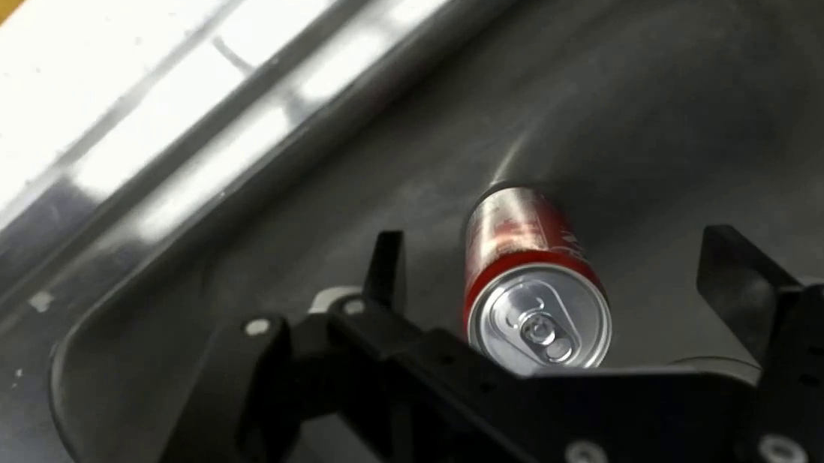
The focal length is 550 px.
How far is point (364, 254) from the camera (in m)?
0.32
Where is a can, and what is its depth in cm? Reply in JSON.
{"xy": [536, 302], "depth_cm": 21.0}
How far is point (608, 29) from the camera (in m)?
0.28
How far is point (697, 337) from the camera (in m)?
0.33
